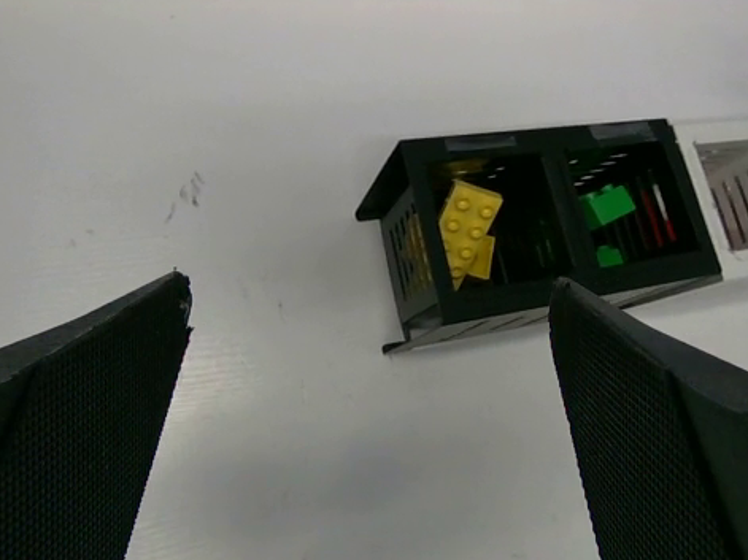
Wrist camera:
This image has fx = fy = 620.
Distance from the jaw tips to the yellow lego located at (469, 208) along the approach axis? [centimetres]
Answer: 16.9 cm.
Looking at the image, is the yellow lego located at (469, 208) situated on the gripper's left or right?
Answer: Right.
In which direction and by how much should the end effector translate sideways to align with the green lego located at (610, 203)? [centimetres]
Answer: 15.4 cm to the right.
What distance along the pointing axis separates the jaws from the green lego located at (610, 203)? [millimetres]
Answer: 197 mm.
